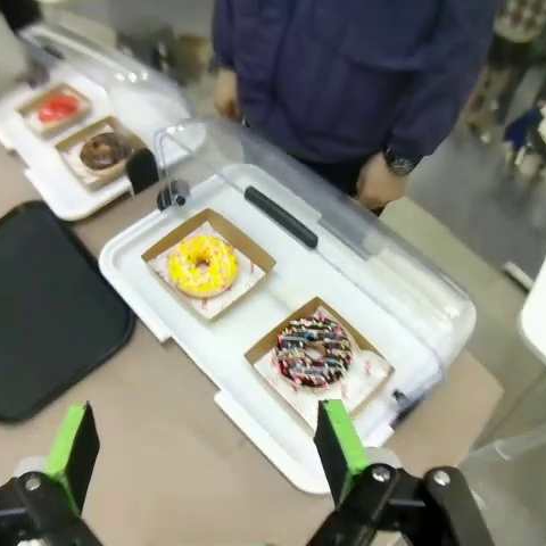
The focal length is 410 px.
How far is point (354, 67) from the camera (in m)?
0.541
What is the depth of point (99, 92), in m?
0.824
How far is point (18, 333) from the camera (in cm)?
53.2
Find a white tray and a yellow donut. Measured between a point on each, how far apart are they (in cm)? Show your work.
White tray: pixel (217, 344), depth ≈ 52.0 cm
Yellow donut: pixel (203, 262), depth ≈ 57.1 cm
Offset across the image ≈ 10.9 cm
Depth offset = 57.1 − 52.0 = 5.1 cm
Distance = √(offset across the image² + depth offset²) = √(10.9² + 5.1²) = 12.0 cm
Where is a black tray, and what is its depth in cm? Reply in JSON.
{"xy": [31, 315], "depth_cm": 54.8}
